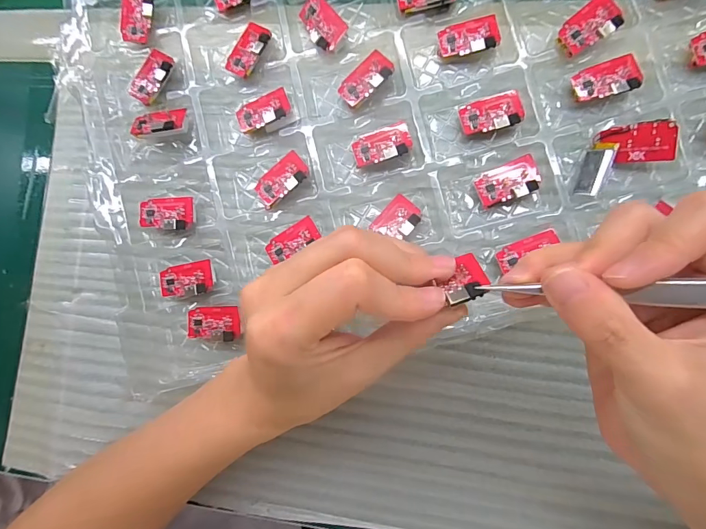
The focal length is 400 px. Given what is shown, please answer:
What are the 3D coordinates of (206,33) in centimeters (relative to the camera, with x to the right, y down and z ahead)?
(-10.1, -16.0, 27.8)

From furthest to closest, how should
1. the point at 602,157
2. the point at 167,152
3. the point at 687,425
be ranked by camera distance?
the point at 167,152 → the point at 602,157 → the point at 687,425

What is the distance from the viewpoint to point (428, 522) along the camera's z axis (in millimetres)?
244

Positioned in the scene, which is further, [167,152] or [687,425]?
[167,152]

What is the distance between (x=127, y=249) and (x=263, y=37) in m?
0.163

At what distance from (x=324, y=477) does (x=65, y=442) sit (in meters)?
0.182

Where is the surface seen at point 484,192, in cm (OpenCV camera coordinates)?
(7.8, -4.3, 23.8)

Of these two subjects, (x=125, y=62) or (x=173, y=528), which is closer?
(x=125, y=62)

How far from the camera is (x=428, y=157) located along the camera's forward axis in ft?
0.766

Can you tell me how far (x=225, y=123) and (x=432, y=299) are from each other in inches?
7.83

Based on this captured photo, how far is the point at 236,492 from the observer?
259 millimetres

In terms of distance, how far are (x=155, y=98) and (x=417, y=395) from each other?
0.261 metres

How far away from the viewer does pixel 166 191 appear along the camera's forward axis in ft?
0.901

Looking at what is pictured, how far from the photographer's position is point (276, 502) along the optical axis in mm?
255

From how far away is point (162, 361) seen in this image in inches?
10.31

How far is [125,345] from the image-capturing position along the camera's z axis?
10.06 inches

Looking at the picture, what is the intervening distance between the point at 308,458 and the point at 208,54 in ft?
0.913

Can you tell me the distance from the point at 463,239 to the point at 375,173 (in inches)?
2.79

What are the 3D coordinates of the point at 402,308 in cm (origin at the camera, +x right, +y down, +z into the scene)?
(1.8, 1.6, 14.4)

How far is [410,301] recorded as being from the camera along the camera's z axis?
0.145 meters

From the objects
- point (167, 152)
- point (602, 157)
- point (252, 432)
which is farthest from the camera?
point (167, 152)

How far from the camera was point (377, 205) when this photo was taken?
25.6 centimetres
